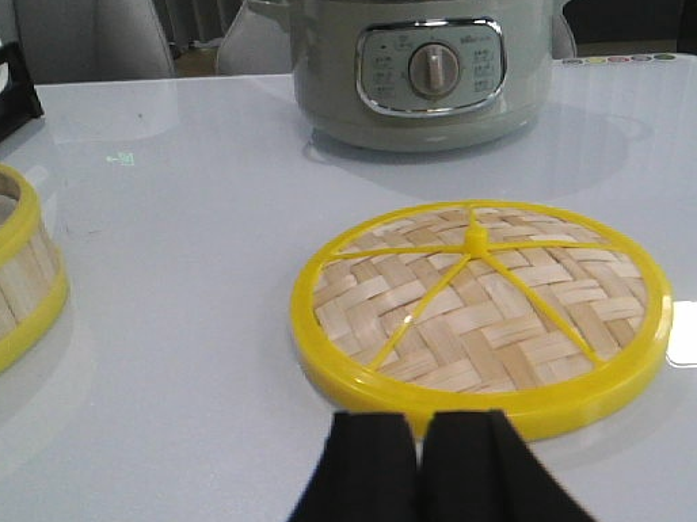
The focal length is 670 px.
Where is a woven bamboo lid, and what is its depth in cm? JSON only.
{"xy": [529, 311], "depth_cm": 34.9}
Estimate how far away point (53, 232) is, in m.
0.517
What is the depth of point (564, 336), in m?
0.339
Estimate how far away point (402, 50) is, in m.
0.524
